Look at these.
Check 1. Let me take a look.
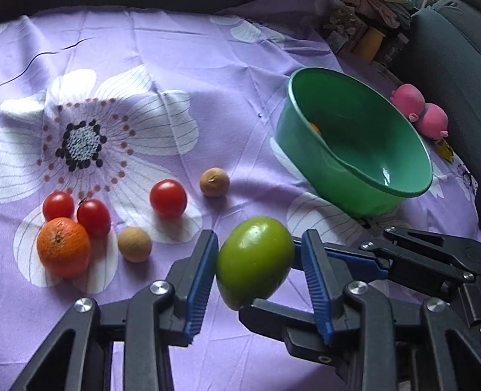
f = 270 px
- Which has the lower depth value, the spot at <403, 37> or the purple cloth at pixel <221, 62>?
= purple cloth at pixel <221, 62>
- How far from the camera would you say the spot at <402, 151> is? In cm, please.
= 32.4
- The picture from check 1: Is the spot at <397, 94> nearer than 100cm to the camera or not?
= Yes.
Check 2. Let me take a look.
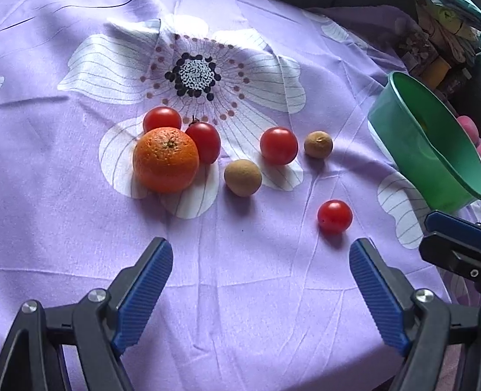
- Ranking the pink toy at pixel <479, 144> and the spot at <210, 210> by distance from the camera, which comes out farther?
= pink toy at pixel <479, 144>
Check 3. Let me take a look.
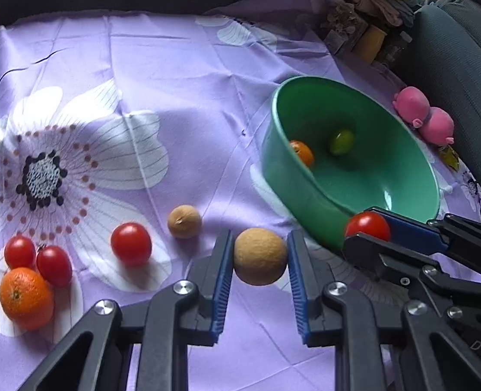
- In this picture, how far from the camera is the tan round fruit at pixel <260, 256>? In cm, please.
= 11.0
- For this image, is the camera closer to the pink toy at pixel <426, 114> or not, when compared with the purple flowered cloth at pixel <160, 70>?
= No.
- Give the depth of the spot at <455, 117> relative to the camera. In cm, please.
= 53.4
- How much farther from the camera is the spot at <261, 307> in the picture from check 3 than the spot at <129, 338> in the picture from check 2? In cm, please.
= 11.6
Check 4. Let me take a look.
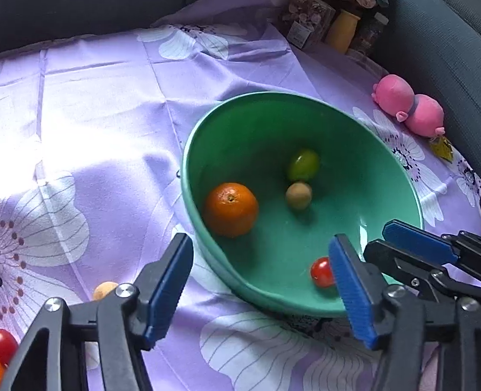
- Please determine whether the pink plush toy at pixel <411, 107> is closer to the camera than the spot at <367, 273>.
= No.
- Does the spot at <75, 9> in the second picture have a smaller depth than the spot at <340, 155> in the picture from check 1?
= Yes.
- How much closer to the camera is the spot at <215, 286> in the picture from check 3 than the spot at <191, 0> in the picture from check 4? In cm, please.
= 34.9
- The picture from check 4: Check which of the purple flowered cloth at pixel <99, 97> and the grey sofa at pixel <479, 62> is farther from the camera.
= grey sofa
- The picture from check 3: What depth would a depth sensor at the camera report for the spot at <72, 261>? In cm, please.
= 17.0
